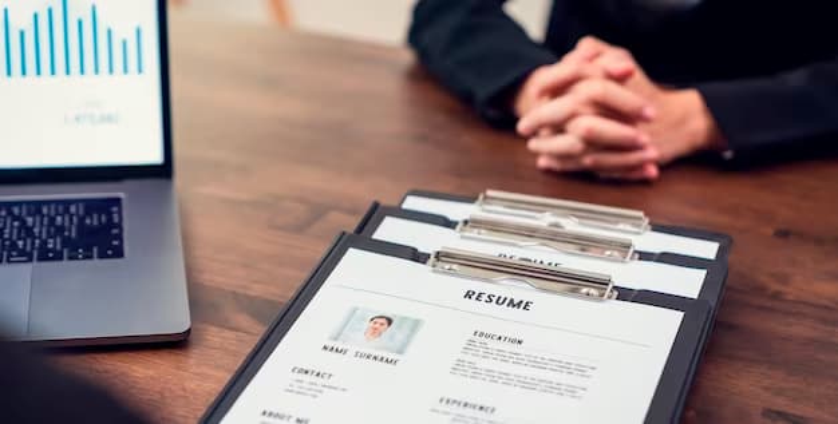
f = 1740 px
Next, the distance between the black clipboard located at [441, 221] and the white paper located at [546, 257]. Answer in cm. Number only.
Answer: 8.1
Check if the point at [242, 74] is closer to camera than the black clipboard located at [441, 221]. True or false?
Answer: False.
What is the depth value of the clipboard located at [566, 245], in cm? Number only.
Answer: 109.2
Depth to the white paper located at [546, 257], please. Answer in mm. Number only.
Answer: 1077
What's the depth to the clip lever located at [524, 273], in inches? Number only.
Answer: 41.1
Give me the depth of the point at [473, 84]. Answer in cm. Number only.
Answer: 141.1
